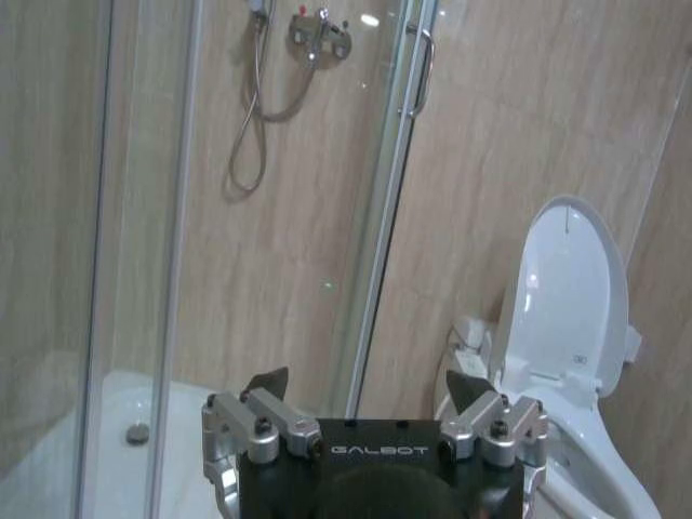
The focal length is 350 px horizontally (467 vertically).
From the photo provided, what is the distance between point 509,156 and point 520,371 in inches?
24.19

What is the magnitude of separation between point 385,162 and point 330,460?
86.3 cm

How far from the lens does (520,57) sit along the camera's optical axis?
129.5 centimetres

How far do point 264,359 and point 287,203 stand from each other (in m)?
0.453

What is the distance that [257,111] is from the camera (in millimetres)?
1220

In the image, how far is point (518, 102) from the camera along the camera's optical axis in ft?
4.346

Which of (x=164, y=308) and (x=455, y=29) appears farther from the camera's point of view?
(x=455, y=29)

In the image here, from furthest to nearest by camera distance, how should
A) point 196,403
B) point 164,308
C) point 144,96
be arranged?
point 196,403, point 144,96, point 164,308

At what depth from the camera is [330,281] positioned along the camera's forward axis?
1332 mm

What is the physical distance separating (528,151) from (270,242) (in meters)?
1.014

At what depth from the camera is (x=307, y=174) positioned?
1273 millimetres

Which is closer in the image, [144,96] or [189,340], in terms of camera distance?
[144,96]

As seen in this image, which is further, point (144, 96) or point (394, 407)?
point (394, 407)

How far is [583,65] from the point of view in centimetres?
132.1

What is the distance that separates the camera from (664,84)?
1.356 meters

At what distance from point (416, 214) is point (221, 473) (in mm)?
1253

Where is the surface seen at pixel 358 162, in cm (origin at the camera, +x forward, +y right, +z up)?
(128.7, 2.7, 27.1)

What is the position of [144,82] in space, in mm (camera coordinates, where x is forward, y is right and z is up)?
(1113, -654, 425)

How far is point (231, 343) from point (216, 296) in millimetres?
144

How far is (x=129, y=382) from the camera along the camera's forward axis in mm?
1280

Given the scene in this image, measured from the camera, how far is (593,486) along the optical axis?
1.031 metres

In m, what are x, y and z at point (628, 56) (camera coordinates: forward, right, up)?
(1.328, 1.045, 0.579)

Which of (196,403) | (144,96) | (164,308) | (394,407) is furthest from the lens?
(394,407)
